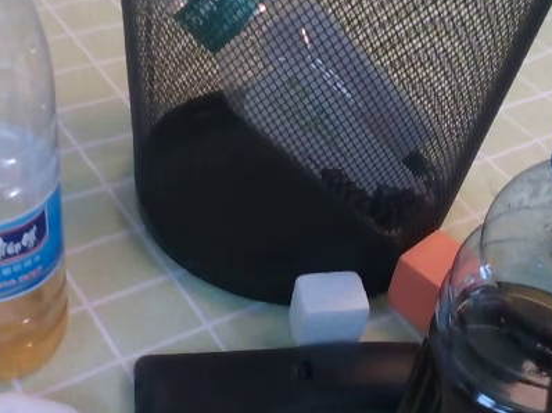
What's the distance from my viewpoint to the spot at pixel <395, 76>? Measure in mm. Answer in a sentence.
The z-distance from the camera to the spot at pixel <395, 76> is 351 mm.

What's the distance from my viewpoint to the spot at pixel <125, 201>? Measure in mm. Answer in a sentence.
The z-distance from the camera to the spot at pixel <125, 201> is 482 mm.

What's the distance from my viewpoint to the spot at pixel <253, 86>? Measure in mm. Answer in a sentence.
The z-distance from the camera to the spot at pixel <253, 86> is 357 mm.

